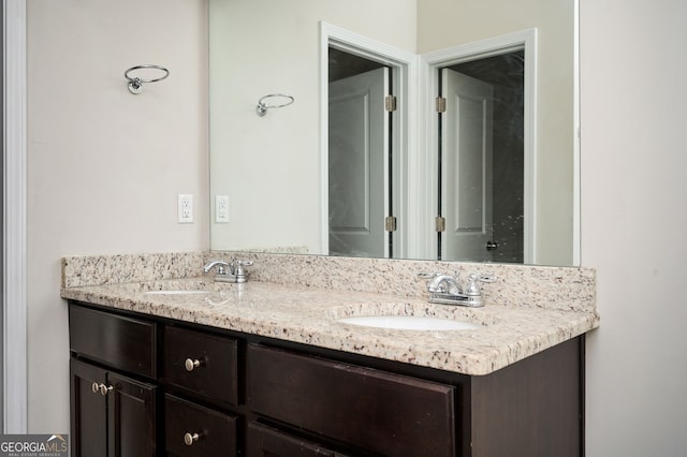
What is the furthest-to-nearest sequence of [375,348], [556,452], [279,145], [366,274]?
[279,145] > [366,274] > [556,452] > [375,348]

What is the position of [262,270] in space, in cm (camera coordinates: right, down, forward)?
(-30, 16, 197)

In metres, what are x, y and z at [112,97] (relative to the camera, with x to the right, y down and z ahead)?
(-0.81, -0.46, 1.86)

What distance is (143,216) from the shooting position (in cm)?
196

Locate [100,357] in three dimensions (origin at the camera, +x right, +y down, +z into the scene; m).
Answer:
(-0.75, 0.40, 1.65)

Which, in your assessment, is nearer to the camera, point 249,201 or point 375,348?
point 375,348

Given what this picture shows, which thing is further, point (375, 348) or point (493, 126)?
point (493, 126)

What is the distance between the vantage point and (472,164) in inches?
56.7

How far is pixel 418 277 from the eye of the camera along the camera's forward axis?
1.51 meters

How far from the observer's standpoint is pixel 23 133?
5.40 ft

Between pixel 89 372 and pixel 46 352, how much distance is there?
17cm

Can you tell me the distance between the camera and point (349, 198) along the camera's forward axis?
174 centimetres

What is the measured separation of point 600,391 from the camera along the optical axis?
122 cm

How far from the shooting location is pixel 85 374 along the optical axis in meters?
1.71

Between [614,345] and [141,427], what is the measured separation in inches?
48.8

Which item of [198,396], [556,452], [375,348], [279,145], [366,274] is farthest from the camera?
[279,145]

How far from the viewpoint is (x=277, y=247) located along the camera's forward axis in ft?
6.45

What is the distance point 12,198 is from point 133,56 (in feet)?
2.16

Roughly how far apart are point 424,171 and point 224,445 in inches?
35.0

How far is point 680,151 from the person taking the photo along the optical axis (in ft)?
3.71

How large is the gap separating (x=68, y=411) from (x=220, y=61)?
4.57 feet

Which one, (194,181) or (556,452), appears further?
(194,181)

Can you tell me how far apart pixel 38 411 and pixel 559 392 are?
5.16ft
